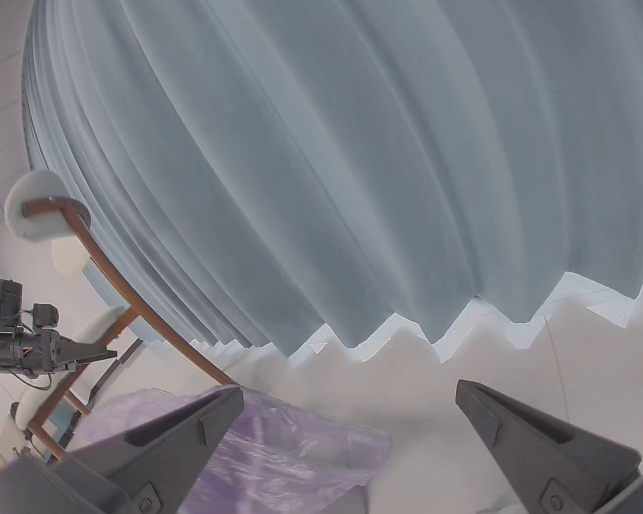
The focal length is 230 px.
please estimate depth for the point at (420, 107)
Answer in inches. 10.2 in
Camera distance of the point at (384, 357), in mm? 467 mm
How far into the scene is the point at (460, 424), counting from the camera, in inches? 10.1 in
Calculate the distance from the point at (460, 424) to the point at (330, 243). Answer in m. 0.378 m
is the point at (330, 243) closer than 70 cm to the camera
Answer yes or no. yes
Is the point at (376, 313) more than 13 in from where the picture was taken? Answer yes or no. yes
